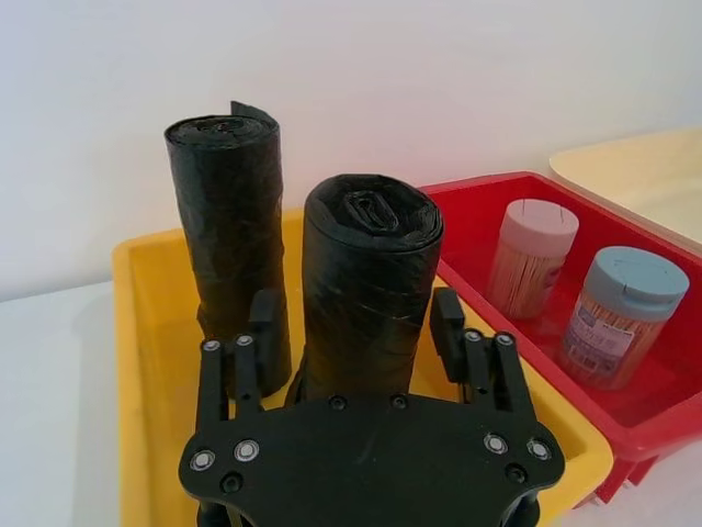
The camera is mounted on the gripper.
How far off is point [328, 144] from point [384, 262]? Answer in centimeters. roughly 26.7 cm
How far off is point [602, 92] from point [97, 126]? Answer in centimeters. roughly 48.9 cm
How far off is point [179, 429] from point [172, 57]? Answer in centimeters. roughly 24.1 cm
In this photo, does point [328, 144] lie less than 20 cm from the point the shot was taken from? no
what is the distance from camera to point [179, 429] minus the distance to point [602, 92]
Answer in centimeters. roughly -21.6 cm
